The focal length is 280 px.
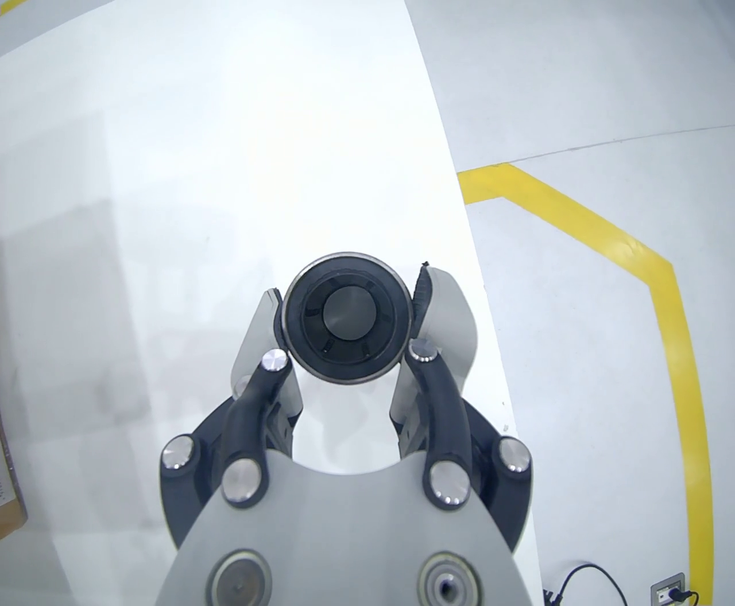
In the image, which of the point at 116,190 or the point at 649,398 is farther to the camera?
the point at 649,398

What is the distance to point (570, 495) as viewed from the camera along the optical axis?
712 mm

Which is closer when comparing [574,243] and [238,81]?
[238,81]

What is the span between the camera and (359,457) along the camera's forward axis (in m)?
0.169

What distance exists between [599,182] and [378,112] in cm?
96.0

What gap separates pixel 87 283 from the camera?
0.589 feet

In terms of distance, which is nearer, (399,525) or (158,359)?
(399,525)

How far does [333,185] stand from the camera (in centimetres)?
17.7

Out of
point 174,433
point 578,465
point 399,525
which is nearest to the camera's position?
point 399,525

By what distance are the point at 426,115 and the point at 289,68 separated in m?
0.099

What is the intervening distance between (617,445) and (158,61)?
1.208 m

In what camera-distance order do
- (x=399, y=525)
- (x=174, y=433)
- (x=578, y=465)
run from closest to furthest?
1. (x=399, y=525)
2. (x=174, y=433)
3. (x=578, y=465)

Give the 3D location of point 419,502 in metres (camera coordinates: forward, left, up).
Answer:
(0.056, -0.013, -0.044)

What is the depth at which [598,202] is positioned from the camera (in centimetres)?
77.2

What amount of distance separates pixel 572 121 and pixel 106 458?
1223mm

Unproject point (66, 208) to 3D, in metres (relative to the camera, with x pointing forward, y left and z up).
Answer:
(0.183, 0.208, 0.060)

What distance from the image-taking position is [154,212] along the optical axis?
180 mm

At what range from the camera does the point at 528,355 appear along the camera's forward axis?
0.745 meters

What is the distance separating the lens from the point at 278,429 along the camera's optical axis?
8.3cm

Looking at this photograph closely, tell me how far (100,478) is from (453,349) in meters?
0.249

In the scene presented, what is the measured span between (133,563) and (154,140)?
29.7cm

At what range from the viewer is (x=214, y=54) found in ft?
0.603

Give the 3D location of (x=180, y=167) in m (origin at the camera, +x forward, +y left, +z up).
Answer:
(0.181, 0.120, 0.084)
